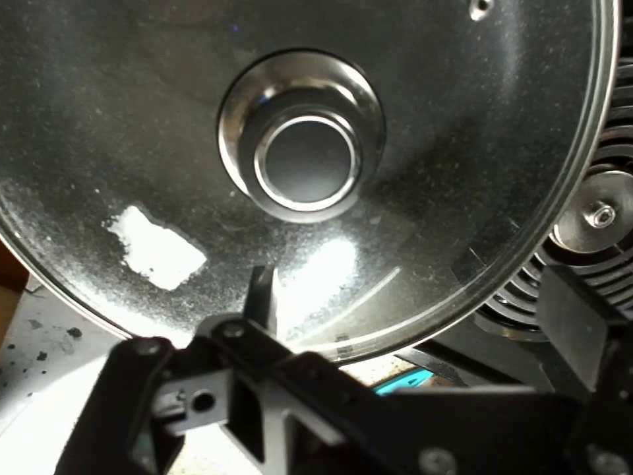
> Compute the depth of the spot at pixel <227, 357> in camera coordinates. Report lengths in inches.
About 4.2 inches.
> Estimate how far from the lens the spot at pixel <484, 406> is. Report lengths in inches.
About 3.6 inches.
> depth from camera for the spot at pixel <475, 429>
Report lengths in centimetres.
About 8.6 centimetres.
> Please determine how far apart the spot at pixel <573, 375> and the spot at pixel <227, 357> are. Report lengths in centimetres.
About 38.7 centimetres.
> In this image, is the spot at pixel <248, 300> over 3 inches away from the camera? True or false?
True.
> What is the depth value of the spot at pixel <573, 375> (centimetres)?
About 40.2 centimetres.
